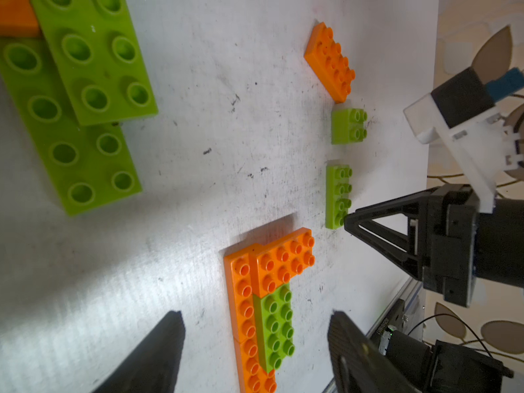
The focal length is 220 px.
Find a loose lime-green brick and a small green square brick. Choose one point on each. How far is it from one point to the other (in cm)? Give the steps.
Loose lime-green brick: pixel (337, 195), depth: about 23.1 cm
Small green square brick: pixel (349, 125), depth: about 21.6 cm
Offset across the image: about 6.4 cm
Depth offset = 23.1 - 21.6 = 1.5 cm
Straight-line distance = sqrt(offset across the image^2 + depth offset^2) = sqrt(6.4^2 + 1.5^2) = 6.6 cm
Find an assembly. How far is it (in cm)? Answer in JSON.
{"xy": [267, 302], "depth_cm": 16.4}
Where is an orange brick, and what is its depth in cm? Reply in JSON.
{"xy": [330, 61], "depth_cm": 19.4}
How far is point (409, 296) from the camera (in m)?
0.48
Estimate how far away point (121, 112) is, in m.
0.09
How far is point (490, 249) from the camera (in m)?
0.16
